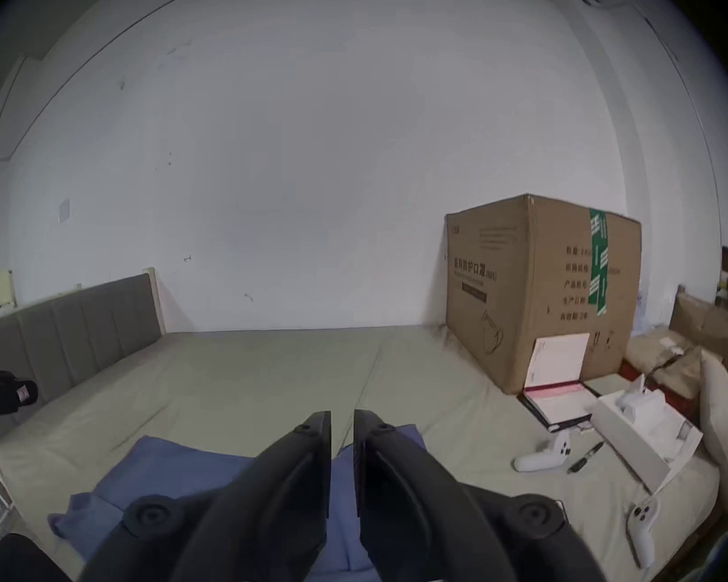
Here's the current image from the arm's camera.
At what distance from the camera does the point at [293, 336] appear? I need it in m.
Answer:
approx. 1.054 meters
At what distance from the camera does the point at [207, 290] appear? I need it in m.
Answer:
approx. 1.108 meters
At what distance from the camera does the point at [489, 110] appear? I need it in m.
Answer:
approx. 0.947 meters
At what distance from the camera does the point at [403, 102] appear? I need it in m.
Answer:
approx. 0.952 meters
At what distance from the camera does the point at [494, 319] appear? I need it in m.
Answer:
approx. 0.684 meters
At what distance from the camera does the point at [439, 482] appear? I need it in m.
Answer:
approx. 0.056 meters
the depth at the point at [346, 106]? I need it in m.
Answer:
approx. 0.957 meters
